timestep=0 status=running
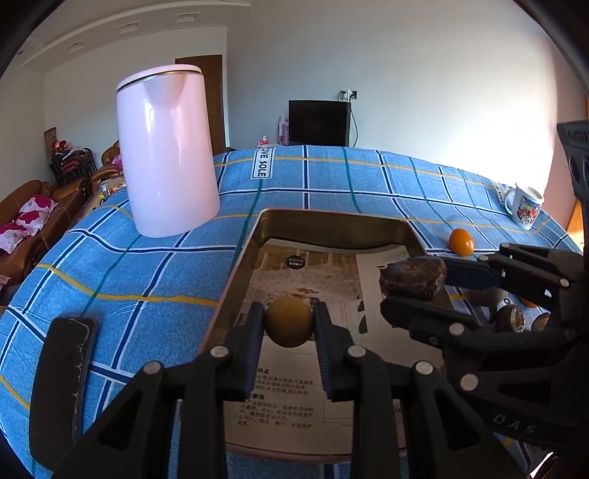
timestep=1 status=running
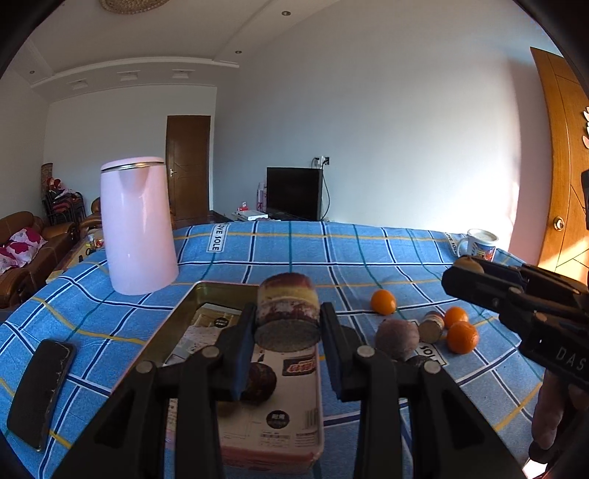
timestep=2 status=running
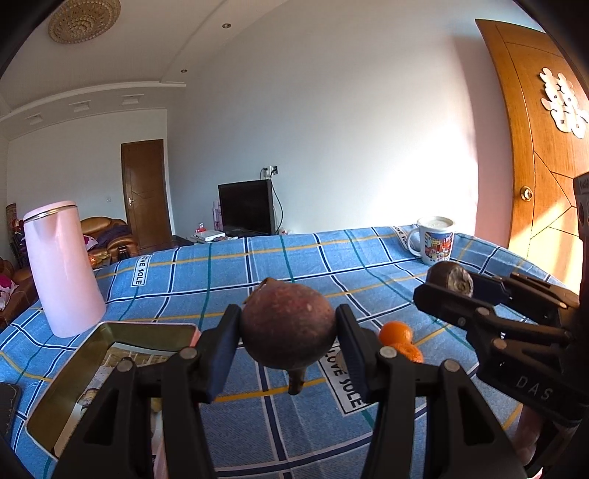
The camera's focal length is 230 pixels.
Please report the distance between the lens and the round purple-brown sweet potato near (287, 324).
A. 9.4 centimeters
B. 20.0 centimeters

A

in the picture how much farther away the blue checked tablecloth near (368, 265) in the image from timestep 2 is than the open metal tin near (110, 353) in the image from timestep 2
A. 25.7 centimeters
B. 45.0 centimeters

A

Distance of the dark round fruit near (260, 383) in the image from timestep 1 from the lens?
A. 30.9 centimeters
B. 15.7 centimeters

B

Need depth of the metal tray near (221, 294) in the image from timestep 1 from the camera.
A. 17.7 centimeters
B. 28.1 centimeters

B

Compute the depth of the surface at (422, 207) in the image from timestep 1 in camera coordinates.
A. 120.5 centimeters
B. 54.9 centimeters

A

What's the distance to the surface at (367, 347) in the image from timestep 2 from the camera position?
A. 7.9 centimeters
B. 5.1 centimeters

A

